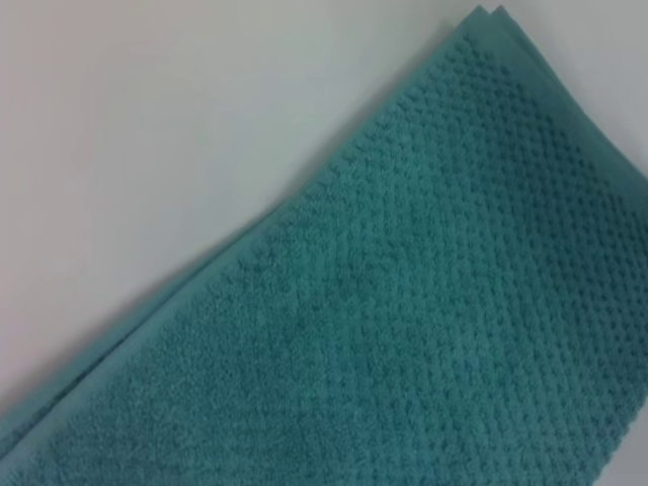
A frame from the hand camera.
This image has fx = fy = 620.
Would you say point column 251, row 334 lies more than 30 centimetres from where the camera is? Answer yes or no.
no
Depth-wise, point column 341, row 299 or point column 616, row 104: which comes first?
point column 341, row 299
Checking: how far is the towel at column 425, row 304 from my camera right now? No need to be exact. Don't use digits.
twenty-four centimetres
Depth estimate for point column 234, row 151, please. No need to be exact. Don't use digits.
twenty-three centimetres
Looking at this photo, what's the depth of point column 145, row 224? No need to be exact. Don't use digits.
twenty-two centimetres
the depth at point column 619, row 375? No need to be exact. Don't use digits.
twenty-six centimetres
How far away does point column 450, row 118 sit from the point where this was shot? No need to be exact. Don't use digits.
twenty-five centimetres
